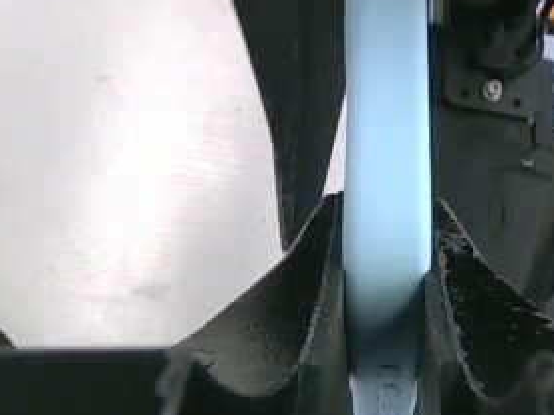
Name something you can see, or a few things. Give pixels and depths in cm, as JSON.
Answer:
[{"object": "light-blue case", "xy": [388, 62], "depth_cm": 12.6}]

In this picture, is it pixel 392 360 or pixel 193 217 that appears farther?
pixel 193 217

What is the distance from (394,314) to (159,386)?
0.255 ft

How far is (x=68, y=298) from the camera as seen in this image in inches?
18.07

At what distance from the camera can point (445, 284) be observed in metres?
0.099

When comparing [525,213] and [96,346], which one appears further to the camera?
[525,213]

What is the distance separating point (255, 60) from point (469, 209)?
35.5 cm

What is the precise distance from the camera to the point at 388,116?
12.2 cm

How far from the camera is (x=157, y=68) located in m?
0.496

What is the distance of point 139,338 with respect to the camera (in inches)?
18.15

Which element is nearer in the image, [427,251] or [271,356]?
[271,356]

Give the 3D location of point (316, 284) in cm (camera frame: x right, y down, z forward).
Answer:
(0.5, 1.0, 10.1)

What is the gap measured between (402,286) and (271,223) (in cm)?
37.4

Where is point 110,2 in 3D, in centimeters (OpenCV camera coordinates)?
(-10.4, -12.9, 50.0)

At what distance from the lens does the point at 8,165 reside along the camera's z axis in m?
0.469

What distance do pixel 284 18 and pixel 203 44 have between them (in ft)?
1.138

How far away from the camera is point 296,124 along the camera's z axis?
0.187m

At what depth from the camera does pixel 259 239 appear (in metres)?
0.484
